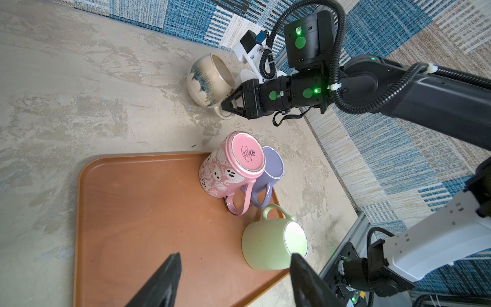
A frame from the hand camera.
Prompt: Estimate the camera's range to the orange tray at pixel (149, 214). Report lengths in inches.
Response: 11.0 inches

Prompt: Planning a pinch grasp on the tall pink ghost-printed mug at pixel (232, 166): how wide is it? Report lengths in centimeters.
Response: 9.0 centimeters

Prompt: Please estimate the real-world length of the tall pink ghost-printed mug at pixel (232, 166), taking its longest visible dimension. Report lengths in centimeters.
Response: 13.2 centimeters

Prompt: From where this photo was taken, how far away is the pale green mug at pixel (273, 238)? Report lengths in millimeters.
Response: 287 millimeters

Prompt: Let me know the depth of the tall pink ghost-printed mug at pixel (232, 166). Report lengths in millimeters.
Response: 270 millimeters

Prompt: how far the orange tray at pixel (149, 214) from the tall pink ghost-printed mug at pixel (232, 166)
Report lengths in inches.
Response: 6.1 inches

